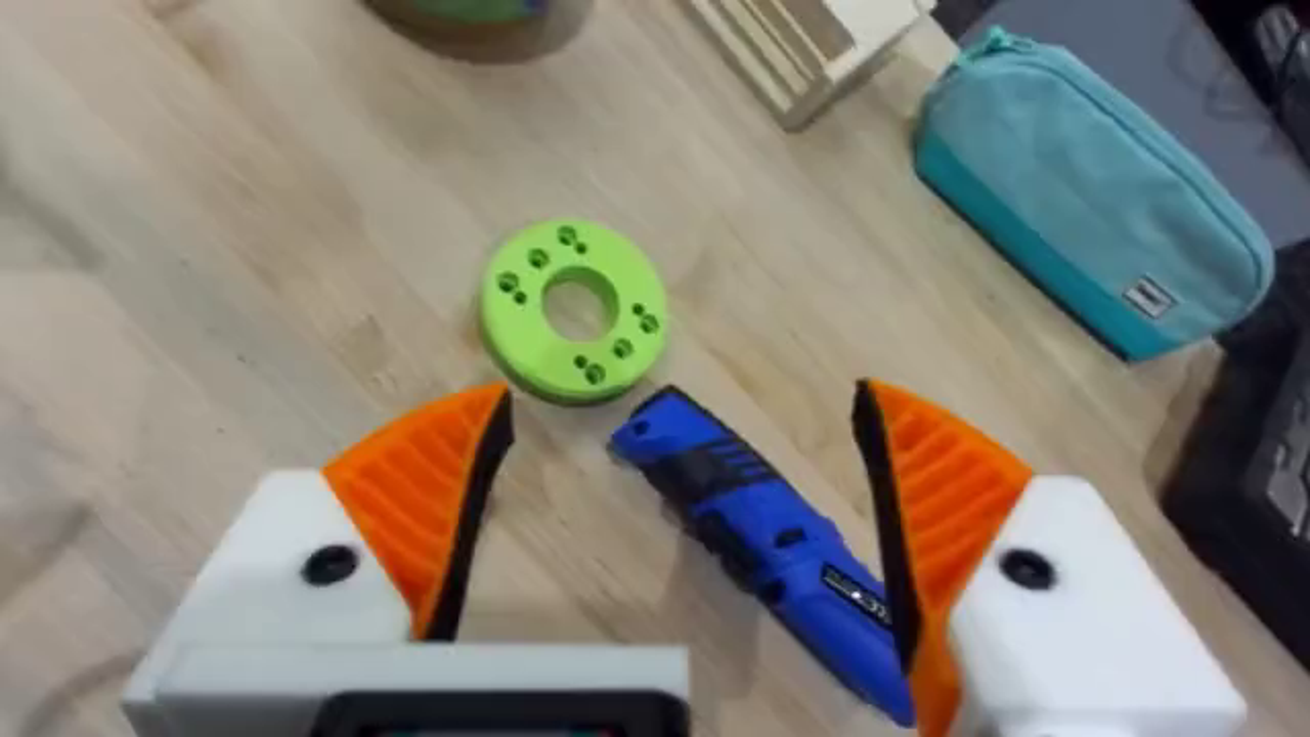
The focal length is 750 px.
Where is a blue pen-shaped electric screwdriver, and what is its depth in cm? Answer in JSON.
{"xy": [762, 537], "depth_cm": 33.2}
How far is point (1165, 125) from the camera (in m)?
1.220
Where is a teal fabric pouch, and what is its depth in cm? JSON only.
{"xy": [1108, 189], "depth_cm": 43.7}
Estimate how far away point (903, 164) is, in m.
0.480
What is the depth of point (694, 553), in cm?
36.2
